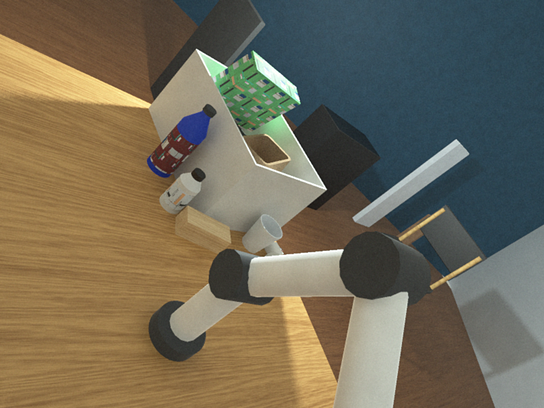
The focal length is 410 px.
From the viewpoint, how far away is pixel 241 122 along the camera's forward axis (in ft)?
3.818

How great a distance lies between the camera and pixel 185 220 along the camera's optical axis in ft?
2.886

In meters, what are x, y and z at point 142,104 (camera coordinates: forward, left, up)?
(1.133, 0.359, 0.276)

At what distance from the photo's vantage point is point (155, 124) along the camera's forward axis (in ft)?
3.644

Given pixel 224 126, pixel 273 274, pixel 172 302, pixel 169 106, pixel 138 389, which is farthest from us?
pixel 169 106

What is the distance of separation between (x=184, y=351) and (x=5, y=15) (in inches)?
83.95

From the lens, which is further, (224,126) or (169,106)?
(169,106)

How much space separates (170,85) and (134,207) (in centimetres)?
40.8

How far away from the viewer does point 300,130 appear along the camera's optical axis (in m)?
2.835

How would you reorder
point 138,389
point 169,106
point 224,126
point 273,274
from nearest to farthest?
point 273,274
point 138,389
point 224,126
point 169,106

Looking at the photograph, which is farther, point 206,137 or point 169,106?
point 169,106

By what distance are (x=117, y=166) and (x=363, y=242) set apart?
0.627 meters

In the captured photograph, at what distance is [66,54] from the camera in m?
2.177

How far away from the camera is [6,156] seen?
699 millimetres

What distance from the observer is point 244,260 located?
0.597 meters

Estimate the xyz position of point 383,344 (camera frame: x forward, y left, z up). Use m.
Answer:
(0.421, -0.115, -0.145)

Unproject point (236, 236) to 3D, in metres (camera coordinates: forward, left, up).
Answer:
(1.061, 0.091, -0.084)

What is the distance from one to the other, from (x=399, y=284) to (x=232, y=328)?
48.7 centimetres

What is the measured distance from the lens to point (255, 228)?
1032 mm

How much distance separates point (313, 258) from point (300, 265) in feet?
0.069

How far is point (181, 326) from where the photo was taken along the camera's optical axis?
0.667 metres

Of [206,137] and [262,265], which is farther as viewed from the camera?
[206,137]

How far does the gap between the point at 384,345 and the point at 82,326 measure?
0.441 m
